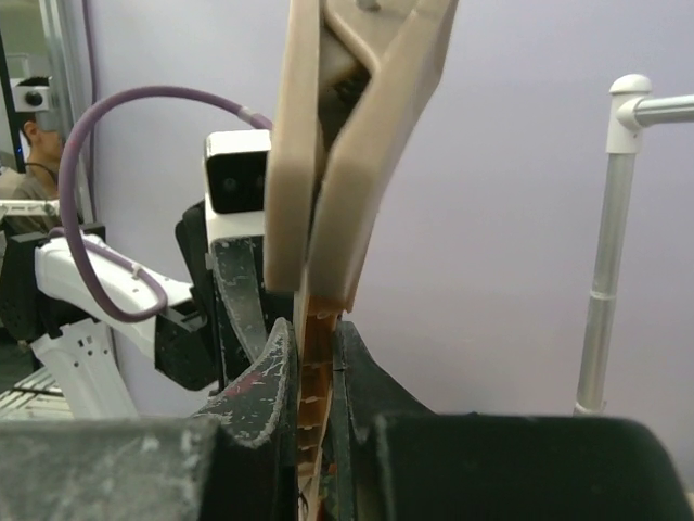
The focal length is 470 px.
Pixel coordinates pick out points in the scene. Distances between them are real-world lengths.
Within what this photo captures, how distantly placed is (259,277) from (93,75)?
2.214 ft

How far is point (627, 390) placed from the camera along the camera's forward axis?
0.725m

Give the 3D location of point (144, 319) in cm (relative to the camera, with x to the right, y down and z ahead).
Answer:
(-16.2, 4.7, 37.2)

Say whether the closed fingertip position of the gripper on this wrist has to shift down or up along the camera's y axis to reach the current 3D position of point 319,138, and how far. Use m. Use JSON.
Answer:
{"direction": "up", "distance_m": 0.043}

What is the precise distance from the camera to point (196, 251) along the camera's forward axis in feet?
1.112

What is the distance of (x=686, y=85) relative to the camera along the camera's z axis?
60.0cm

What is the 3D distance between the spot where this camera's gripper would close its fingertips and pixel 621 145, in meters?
0.367

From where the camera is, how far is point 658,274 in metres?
0.671

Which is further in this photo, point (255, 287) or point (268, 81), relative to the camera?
point (268, 81)

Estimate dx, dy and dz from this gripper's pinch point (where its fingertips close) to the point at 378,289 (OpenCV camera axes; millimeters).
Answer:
(57, 24, 600)

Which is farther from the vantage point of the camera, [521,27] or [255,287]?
[521,27]

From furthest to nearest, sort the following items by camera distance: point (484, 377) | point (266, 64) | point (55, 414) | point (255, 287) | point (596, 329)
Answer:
1. point (55, 414)
2. point (484, 377)
3. point (266, 64)
4. point (596, 329)
5. point (255, 287)

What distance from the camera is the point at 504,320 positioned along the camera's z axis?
72.7 cm

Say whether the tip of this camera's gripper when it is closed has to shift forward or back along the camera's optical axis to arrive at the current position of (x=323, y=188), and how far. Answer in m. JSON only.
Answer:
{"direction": "back", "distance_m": 0.067}

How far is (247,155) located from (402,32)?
0.179 meters

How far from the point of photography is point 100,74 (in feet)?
2.391

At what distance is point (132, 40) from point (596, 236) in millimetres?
745

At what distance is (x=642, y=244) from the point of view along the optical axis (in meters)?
0.664

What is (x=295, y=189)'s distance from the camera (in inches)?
3.19

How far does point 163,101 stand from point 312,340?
2.350ft

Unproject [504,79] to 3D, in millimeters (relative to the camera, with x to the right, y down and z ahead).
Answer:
(212, -243, 634)

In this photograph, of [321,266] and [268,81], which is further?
[268,81]

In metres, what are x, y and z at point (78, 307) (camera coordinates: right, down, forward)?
(-0.295, 0.052, 0.506)

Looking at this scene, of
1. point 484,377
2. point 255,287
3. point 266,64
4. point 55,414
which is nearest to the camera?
point 255,287

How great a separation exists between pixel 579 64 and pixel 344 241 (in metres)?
0.659

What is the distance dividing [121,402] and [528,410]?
604 mm

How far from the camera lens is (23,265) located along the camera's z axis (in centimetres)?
46.7
